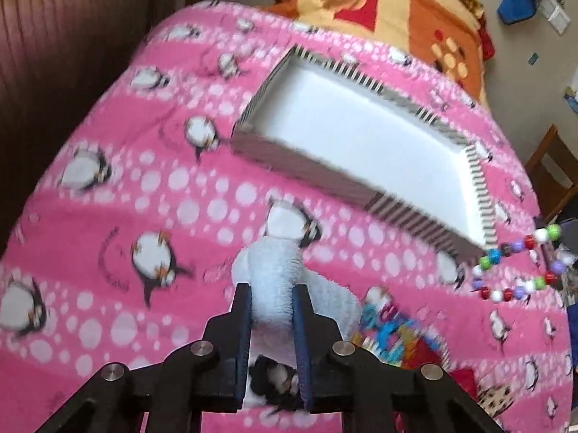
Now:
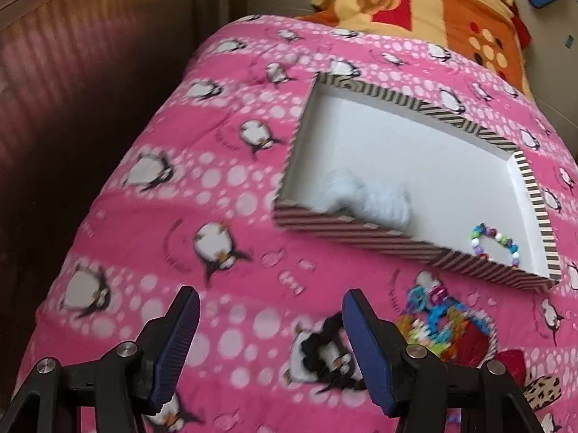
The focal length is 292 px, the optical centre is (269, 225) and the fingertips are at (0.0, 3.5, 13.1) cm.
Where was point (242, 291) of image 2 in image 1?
[183, 311]
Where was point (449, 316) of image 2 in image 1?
[400, 334]
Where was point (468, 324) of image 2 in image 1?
[419, 342]
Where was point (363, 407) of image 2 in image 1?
[315, 428]
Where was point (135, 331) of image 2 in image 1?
[72, 356]
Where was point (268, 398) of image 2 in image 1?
[218, 423]
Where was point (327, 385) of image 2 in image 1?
[277, 407]
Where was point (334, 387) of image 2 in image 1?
[284, 408]
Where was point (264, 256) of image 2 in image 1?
[206, 272]
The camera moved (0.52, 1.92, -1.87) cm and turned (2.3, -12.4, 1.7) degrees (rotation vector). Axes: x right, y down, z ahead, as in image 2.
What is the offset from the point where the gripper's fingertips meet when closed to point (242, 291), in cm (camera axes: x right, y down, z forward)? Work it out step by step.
Same point in image 1: (183, 311)
Lens distortion: too large to triangulate
Depth by eye ≈ 21.7 cm
Right of the camera = (x − centre x) × depth ÷ focal length = (242 − 269) × 21.7 ÷ 292 = -2.0 cm
Down from the camera = (y − centre y) × depth ÷ focal length = (291 − 225) × 21.7 ÷ 292 = 4.9 cm
Offset = (right, down, depth) − fingertips = (-2.0, 4.9, 21.7) − (0.0, 3.5, 13.1) = (-2.0, 1.4, 8.6) cm
Between the fingers? no
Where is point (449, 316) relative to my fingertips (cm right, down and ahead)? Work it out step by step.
Same point in image 1: (400, 334)
Lens distortion: too large to triangulate
Depth by eye ≈ 19.8 cm
Right of the camera ≈ 14.8 cm
Down from the camera ≈ 7.5 cm
Offset = (right, down, depth) − fingertips = (14.8, 7.5, 19.8) − (0.0, 3.5, 13.1) = (14.8, 4.0, 6.7) cm
Between the fingers? no
